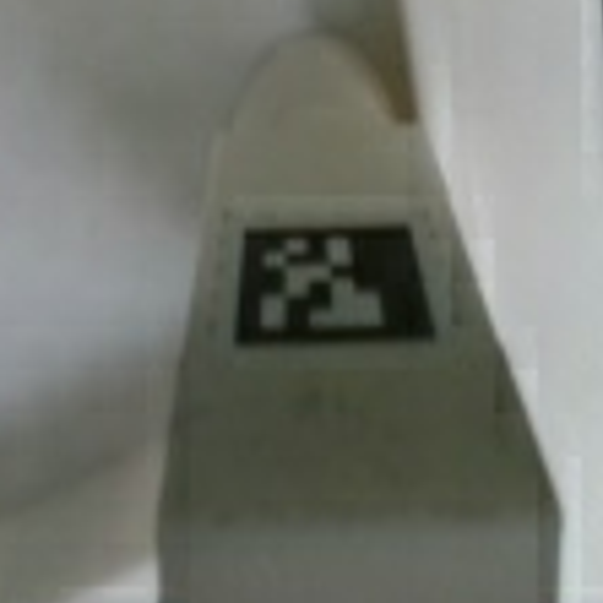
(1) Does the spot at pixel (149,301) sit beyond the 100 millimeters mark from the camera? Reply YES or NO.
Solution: YES
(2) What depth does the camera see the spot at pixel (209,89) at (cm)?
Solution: 15.4 centimeters
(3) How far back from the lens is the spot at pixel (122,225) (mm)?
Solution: 160 millimeters
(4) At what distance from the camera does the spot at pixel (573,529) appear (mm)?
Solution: 142 millimeters
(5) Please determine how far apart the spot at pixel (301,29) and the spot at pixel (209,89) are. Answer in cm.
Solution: 1.8 centimeters
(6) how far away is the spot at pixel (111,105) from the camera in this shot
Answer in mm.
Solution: 155 millimeters
